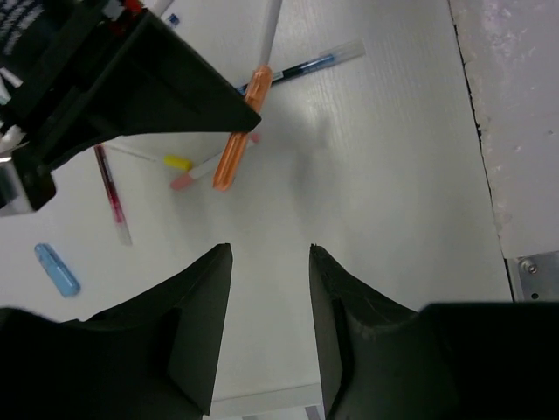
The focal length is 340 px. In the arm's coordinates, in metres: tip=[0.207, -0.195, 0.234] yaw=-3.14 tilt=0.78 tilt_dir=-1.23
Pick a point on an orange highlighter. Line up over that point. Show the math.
Orange highlighter: pixel (260, 82)
Going straight down, the gripper lands at: (341, 196)
Error right in the image ≈ -0.029 m
Error up in the image ≈ 0.087 m
Image right, in the arm's axes = (cos(yaw), sin(yaw)) = (cos(-3.14), sin(-3.14)) = (-1.000, -0.002)
Image up, in the arm's axes = (-sin(yaw), cos(yaw)) = (0.002, -1.000)
Move = error right × image right + error up × image up = -0.029 × (-1.000, -0.002) + 0.087 × (0.002, -1.000) = (0.029, -0.087) m
Target = tip + move = (0.207, -0.195) + (0.029, -0.087) = (0.236, -0.282) m
Distance to move = √(0.029² + (-0.087)²) = 0.092 m
Lined up already (within 0.02 m)? 0.092 ≥ 0.02, so no
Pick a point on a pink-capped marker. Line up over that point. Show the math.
Pink-capped marker: pixel (208, 166)
Going straight down, the gripper lands at: (341, 196)
Error right in the image ≈ -0.152 m
Error up in the image ≈ 0.031 m
Image right, in the arm's axes = (cos(yaw), sin(yaw)) = (cos(-3.14), sin(-3.14)) = (-1.000, -0.002)
Image up, in the arm's axes = (-sin(yaw), cos(yaw)) = (0.002, -1.000)
Move = error right × image right + error up × image up = -0.152 × (-1.000, -0.002) + 0.031 × (0.002, -1.000) = (0.152, -0.031) m
Target = tip + move = (0.207, -0.195) + (0.152, -0.031) = (0.359, -0.226) m
Distance to move = √(0.152² + (-0.031)²) = 0.155 m
Lined up already (within 0.02 m)? 0.155 ≥ 0.02, so no
